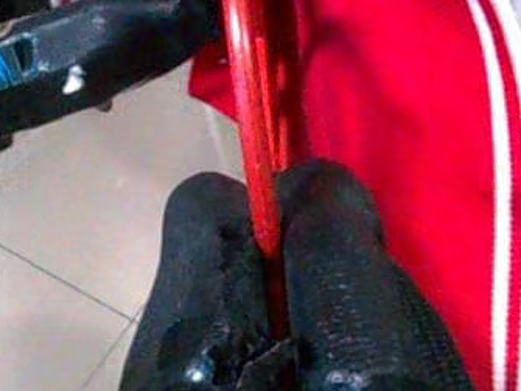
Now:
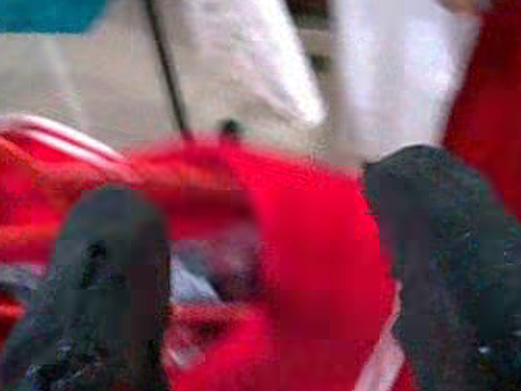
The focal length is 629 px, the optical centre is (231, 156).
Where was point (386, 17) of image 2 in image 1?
out of view
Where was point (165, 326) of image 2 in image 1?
on the gripper
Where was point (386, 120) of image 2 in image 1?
out of view
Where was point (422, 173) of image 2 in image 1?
on the gripper
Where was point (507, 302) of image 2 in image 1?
on the gripper
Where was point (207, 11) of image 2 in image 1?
out of view
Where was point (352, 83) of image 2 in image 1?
hidden
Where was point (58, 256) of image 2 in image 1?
on the gripper
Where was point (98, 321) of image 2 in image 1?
on the gripper
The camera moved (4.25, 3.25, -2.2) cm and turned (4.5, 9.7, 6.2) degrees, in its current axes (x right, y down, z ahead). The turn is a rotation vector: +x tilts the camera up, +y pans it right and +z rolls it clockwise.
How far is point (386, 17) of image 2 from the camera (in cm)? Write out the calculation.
In image 1: out of view, so can't triangulate
Depth ~ 78.2 cm
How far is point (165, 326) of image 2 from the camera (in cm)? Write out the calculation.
In image 1: it moves with the camera, so can't triangulate
Depth ~ 9.0 cm
